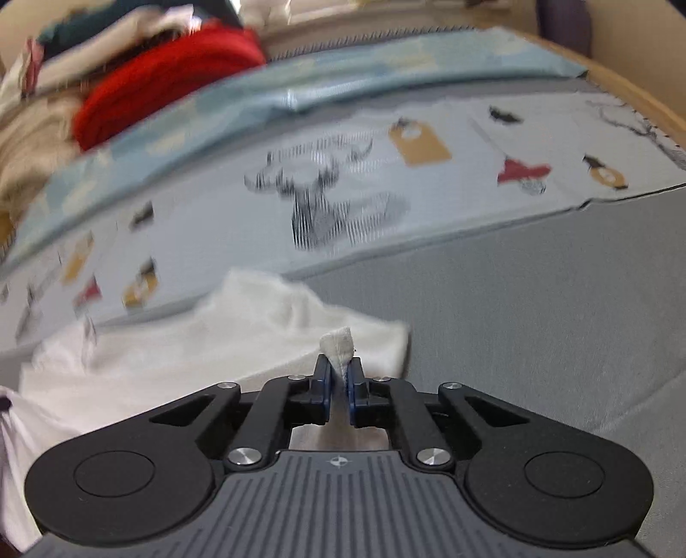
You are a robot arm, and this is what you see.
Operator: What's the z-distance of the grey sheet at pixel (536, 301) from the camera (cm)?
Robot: The camera is 22.3 centimeters from the grey sheet at pixel (536, 301).
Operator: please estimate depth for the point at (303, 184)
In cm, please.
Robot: That's 39.2 centimeters.
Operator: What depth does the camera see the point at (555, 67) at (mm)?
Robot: That's 487 millimeters.
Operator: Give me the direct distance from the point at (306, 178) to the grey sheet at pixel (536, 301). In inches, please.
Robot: About 12.1 inches apart.
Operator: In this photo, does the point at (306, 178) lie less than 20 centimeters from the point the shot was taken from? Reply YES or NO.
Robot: NO
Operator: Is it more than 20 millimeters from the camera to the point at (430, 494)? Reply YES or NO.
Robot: YES
